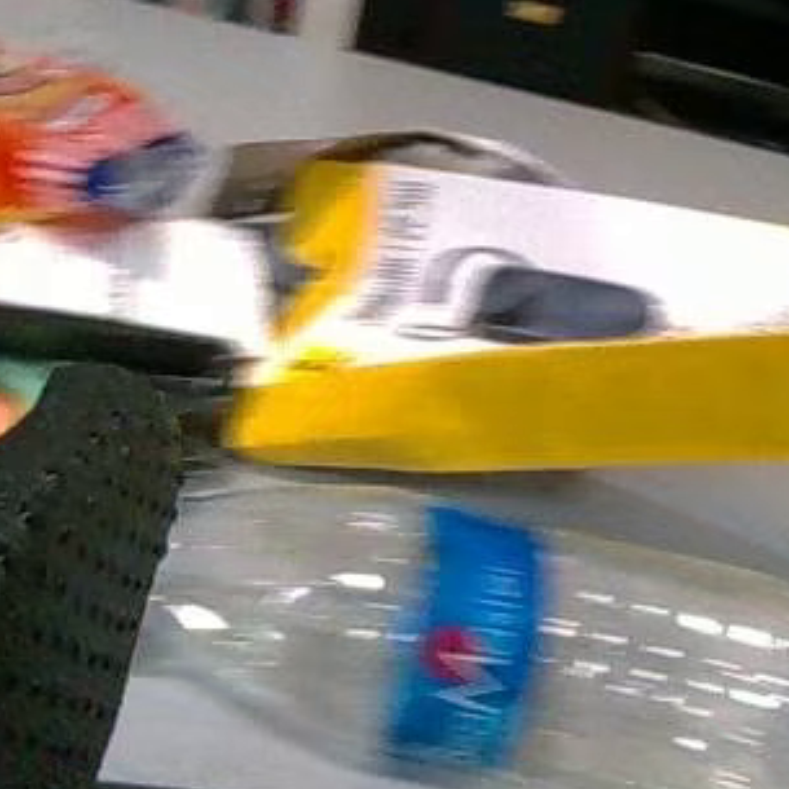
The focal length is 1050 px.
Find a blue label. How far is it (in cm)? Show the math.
Pixel: (469, 663)
Edge pixels: (446, 763), (494, 522)
Size in pixels = sqrt((494 - 446)**2 + (763 - 522)**2) = 246 px
Actual size ~ 4.4 cm
Distance from the camera = focal length * actual size / size in pixels = 1050 * 4.4 / 246 = 18.8 cm
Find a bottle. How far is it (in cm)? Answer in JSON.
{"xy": [635, 689], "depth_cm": 21.6}
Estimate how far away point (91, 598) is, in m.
0.08
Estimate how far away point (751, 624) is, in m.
0.22
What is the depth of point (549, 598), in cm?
19.9
